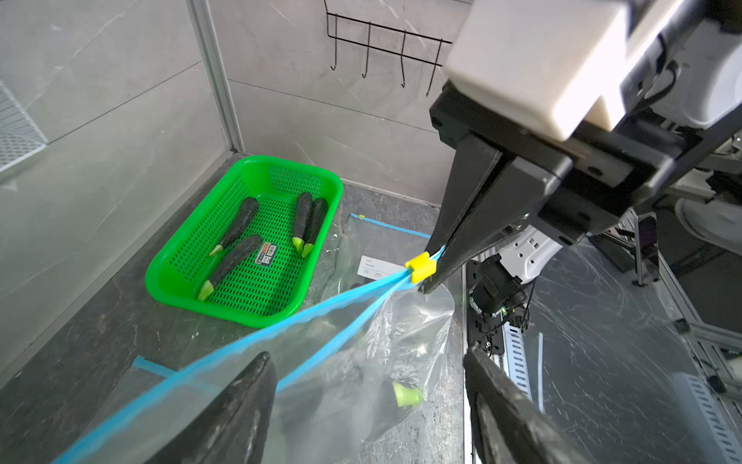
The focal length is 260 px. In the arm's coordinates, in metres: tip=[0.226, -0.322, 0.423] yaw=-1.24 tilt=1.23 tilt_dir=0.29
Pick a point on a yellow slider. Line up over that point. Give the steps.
Yellow slider: pixel (421, 266)
Going straight down, the gripper lands at: (345, 456)
Error right in the image ≈ 0.026 m
Error up in the image ≈ 0.045 m
Image right, in the arm's axes = (cos(yaw), sin(yaw)) = (cos(-1.24), sin(-1.24)) = (0.325, -0.946)
Image up, in the arm's axes = (-sin(yaw), cos(yaw)) = (0.946, 0.325)
Move = error right · image right + error up · image up = 0.026 · (0.325, -0.946) + 0.045 · (0.946, 0.325) = (0.051, -0.010) m
Target = tip + move = (0.226, -0.322) + (0.051, -0.010) = (0.277, -0.332) m
Distance to move = √(0.051² + (-0.010)²) = 0.052 m
Lined up before the move (within 0.02 m)? 0.052 ≥ 0.02, so no
